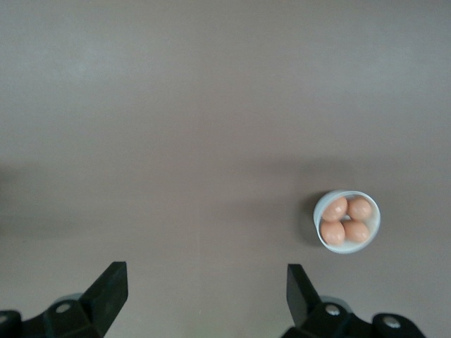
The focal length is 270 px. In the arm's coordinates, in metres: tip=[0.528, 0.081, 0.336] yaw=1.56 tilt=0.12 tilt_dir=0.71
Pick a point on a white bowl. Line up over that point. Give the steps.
White bowl: pixel (347, 220)
Spot straight below the gripper: (204, 165)
Gap right in the image ~ 0.267 m
Gap up in the image ~ -0.110 m
Image right, in the arm's axes = (cos(yaw), sin(yaw)) = (cos(1.56), sin(1.56)) = (0.011, 1.000)
Image up, in the arm's axes = (-sin(yaw), cos(yaw)) = (-1.000, 0.011)
Move = gap right * image right + gap up * image up = 0.267 * (0.011, 1.000) + (-0.110) * (-1.000, 0.011) = (0.113, 0.266) m
New position = tip + move = (0.528, 0.081) + (0.113, 0.266) = (0.641, 0.347) m
Distance to move = sqrt(0.113**2 + 0.266**2) = 0.289 m
Lined up before moving (within 0.02 m)? 0.289 >= 0.02, so no
